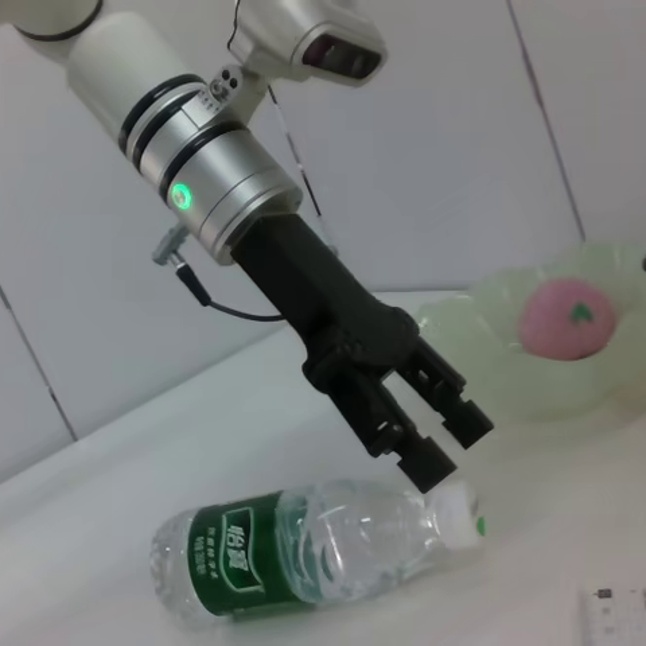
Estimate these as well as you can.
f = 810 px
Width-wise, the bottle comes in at six centimetres.
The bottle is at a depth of forty centimetres.
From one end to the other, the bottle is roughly eighteen centimetres.
